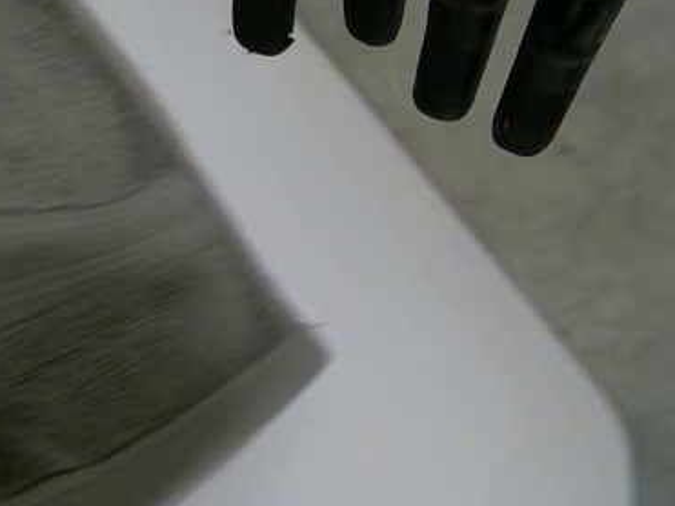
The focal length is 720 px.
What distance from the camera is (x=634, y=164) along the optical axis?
64.1 centimetres

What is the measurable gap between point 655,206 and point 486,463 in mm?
311

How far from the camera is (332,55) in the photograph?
0.691 metres

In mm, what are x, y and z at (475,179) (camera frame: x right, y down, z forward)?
(123, -66, 684)

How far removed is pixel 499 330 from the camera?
0.605 meters

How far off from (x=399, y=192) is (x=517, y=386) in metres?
0.189

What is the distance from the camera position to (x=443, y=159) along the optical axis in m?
0.688

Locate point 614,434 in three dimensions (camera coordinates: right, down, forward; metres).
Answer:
(0.241, 0.161, 0.660)

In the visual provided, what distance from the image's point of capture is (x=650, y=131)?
0.630 meters

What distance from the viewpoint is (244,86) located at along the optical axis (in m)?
0.537

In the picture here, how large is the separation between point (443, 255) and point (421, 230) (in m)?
0.028

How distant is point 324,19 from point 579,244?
1.014ft

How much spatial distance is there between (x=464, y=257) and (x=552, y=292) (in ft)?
0.321

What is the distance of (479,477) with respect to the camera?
0.429m

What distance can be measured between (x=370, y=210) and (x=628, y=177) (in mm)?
232

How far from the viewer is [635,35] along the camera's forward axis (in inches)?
24.24

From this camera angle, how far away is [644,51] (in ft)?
2.024

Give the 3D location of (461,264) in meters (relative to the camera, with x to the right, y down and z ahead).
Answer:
(0.103, 0.011, 0.635)
